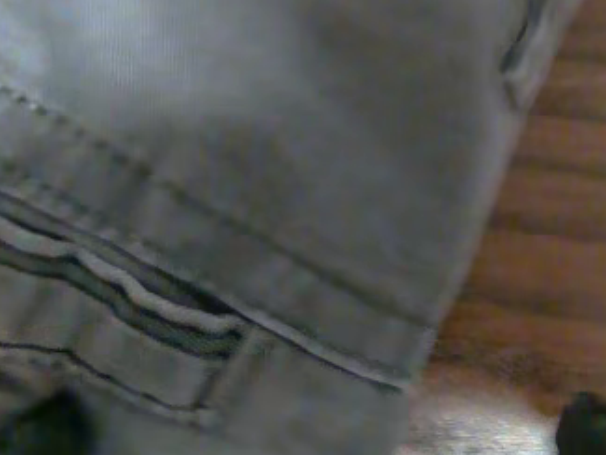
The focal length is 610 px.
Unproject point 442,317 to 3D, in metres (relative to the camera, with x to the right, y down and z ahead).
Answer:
(0.024, 0.015, 0.101)

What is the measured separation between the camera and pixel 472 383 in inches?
4.04

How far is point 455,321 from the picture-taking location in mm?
101

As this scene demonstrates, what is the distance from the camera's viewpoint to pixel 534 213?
97mm

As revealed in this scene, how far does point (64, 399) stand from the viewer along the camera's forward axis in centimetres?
8.9

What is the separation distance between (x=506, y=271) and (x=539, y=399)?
23mm

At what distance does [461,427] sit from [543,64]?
6.2 centimetres

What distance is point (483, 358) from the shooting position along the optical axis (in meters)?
0.102

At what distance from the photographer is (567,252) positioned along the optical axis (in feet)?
0.319

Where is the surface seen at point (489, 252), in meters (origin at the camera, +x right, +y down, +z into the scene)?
(0.031, 0.004, 0.099)

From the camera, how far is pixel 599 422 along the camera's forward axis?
0.267 ft

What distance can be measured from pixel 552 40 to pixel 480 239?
1.32 inches

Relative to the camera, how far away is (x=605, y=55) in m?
0.093

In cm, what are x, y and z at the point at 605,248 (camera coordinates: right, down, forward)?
(4.9, 0.3, 9.6)

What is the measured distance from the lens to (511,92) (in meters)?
0.094
